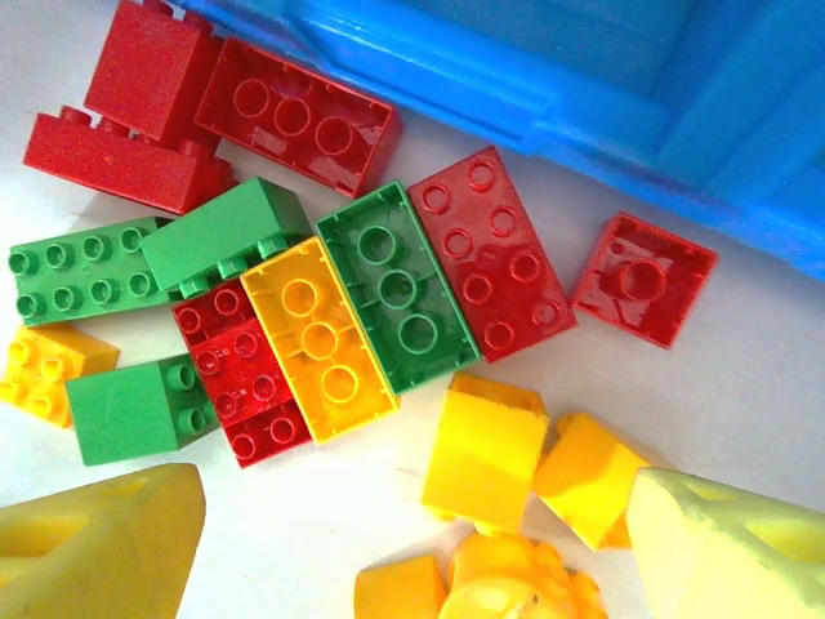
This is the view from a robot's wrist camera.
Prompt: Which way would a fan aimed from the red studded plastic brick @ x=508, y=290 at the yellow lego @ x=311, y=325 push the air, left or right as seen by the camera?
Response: left

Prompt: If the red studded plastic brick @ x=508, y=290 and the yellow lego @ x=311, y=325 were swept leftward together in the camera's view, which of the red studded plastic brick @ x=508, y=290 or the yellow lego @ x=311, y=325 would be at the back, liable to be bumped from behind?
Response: the red studded plastic brick

